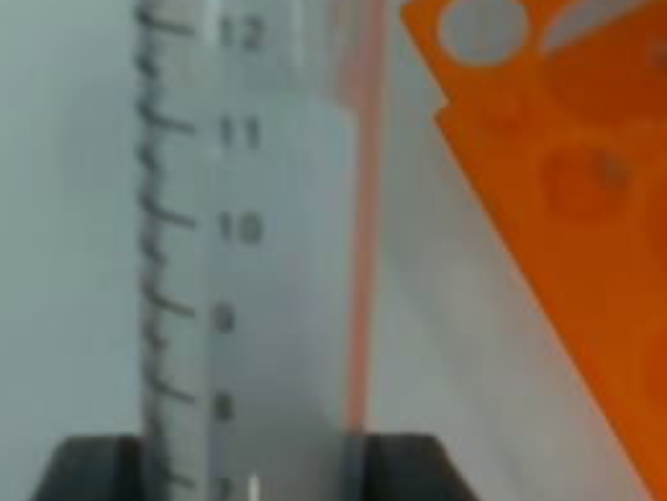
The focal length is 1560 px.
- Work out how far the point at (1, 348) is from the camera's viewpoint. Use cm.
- ~34.7 cm
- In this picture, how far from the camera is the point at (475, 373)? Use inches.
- ~12.6 in
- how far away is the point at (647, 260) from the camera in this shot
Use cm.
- ~27.4 cm
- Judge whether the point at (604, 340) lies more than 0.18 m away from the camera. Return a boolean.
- true
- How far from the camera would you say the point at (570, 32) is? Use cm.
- ~30.0 cm
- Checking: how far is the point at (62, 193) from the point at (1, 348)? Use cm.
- ~3.8 cm
